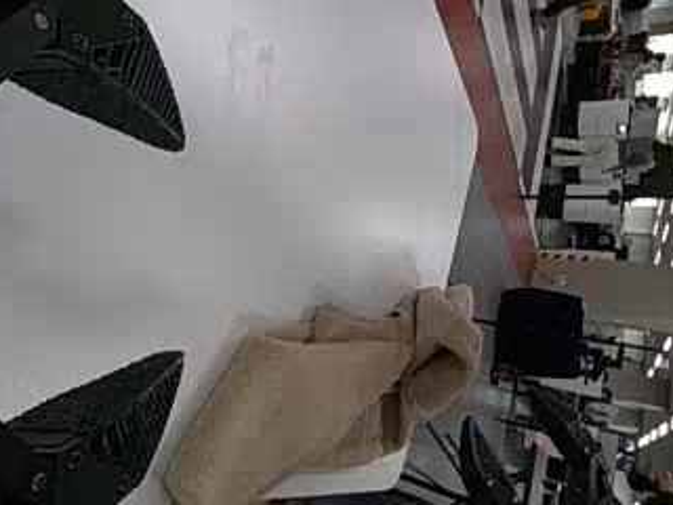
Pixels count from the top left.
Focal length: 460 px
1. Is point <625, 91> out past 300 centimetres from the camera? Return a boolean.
True
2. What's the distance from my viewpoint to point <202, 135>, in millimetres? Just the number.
298
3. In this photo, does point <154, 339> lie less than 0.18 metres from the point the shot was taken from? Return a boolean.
False
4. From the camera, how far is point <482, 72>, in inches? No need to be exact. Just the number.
141
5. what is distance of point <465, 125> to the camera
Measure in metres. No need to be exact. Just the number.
0.74
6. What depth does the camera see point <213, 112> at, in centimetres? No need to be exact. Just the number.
30
